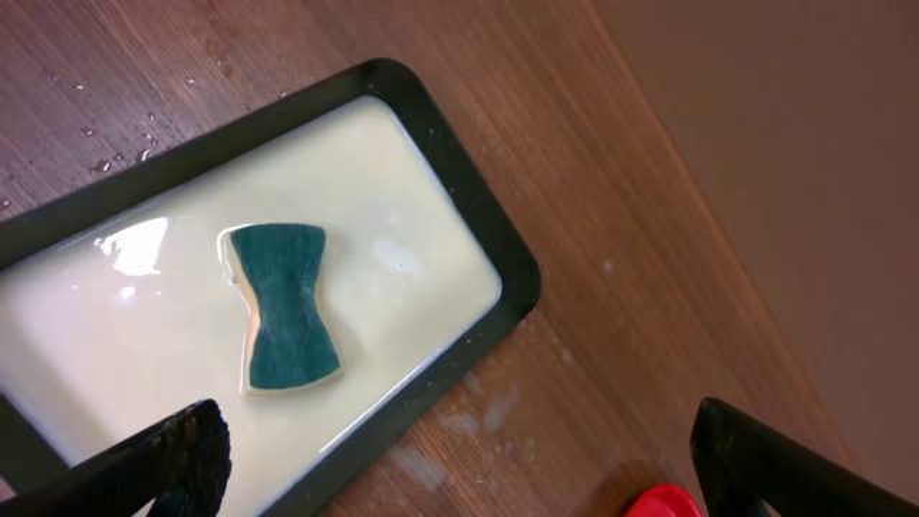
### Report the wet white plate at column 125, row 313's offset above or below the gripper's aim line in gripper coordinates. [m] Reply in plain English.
The TCP, moving up or down in the gripper's frame to center on the wet white plate at column 125, row 313, needs to go 0.057 meters down.

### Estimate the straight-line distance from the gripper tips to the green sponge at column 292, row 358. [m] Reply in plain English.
The green sponge at column 292, row 358 sits 0.171 meters from the gripper's fingertips.

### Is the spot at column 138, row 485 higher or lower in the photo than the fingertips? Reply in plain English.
In the photo, the spot at column 138, row 485 appears lower than the fingertips.

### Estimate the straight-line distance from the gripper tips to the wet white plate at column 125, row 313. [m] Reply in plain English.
The wet white plate at column 125, row 313 sits 0.222 meters from the gripper's fingertips.

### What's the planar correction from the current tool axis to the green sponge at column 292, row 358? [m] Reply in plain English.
The alignment correction needed for the green sponge at column 292, row 358 in the gripper's frame is 0.087 meters left and 0.080 meters down.

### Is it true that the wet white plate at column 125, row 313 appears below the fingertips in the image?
No.

